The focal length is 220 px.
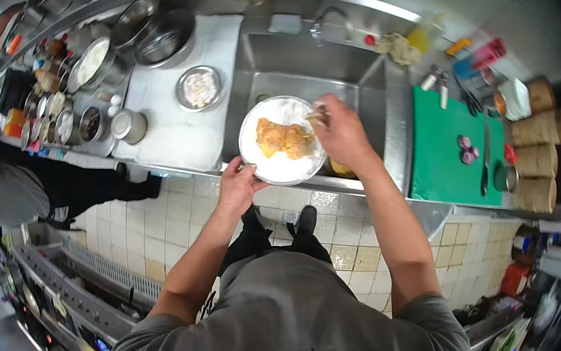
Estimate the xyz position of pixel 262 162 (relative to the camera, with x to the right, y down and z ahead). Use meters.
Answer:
(-0.042, -0.029, 0.509)

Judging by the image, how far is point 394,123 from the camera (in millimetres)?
648

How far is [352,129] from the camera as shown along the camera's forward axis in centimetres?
35.2

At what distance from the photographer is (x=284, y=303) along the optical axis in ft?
0.913

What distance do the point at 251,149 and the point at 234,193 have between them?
4.40 inches

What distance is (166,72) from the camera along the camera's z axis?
0.646 metres

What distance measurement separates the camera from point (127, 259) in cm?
172.8

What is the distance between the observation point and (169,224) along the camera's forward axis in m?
1.615

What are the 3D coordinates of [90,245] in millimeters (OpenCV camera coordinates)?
(-2249, 872, 1782)

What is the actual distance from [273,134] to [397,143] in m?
0.436

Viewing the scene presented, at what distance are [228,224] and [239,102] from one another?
69.8 cm

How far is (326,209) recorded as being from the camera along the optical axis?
157.5cm

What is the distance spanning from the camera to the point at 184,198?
1.609 metres

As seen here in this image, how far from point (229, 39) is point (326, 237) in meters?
1.403

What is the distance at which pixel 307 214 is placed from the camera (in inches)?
59.99

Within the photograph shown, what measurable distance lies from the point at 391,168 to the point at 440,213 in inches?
28.18

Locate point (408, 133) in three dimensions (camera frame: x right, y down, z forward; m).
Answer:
(0.439, -0.138, 0.649)
